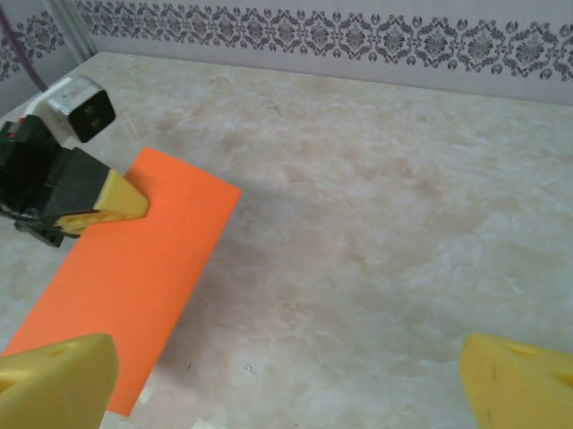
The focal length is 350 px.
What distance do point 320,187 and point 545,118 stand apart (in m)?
0.33

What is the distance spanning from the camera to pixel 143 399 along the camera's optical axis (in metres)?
0.30

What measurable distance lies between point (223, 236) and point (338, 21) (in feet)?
1.20

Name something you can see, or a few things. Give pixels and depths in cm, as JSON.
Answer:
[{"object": "paper", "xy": [134, 277], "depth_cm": 25.1}]

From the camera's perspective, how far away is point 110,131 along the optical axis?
0.56 meters

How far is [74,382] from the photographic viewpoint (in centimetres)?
7.7

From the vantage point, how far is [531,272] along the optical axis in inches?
13.40

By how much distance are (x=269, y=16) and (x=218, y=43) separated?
123 millimetres

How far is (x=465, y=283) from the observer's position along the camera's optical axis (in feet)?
1.11

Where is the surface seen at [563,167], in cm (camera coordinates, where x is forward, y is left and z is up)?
(42.3, -33.6, 6.2)

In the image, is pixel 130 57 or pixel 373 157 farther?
pixel 130 57

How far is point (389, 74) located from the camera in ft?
1.79

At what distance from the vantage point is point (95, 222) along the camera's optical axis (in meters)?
0.26

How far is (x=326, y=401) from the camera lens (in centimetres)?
28.4

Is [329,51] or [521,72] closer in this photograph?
[521,72]

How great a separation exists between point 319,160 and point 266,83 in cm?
22.1

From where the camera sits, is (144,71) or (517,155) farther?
(144,71)

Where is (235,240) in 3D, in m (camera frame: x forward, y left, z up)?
(0.396, 0.058, -0.025)
